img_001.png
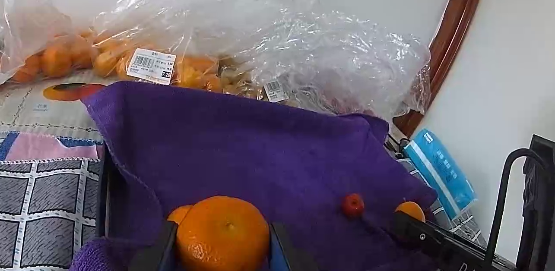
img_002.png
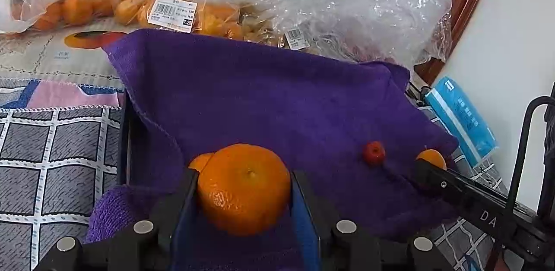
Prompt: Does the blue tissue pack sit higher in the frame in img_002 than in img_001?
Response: yes

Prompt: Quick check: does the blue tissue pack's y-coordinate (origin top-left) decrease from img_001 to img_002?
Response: yes

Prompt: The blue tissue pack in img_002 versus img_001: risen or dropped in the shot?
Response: risen

